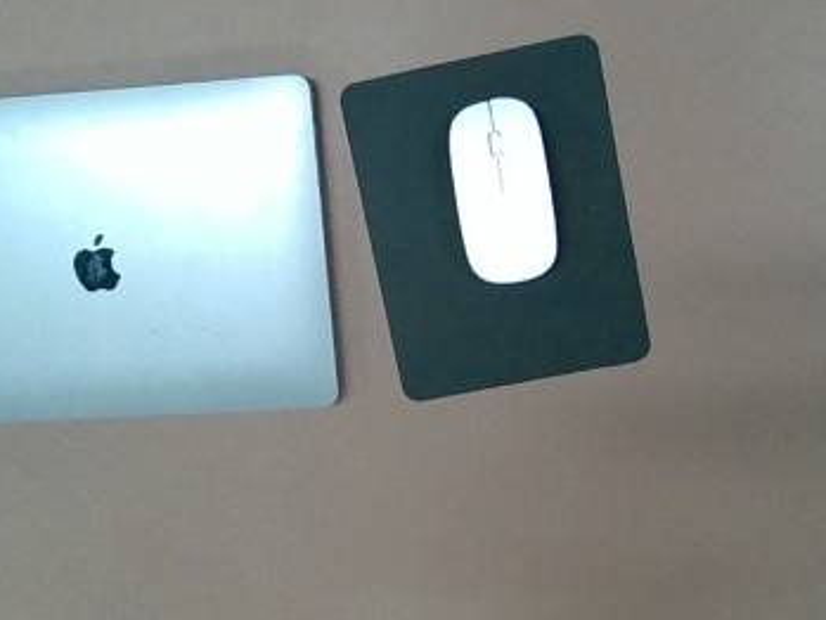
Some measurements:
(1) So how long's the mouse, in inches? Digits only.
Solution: 4.4
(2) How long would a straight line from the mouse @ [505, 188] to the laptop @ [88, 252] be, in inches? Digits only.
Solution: 10.7
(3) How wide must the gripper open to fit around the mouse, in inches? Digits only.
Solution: 2.3
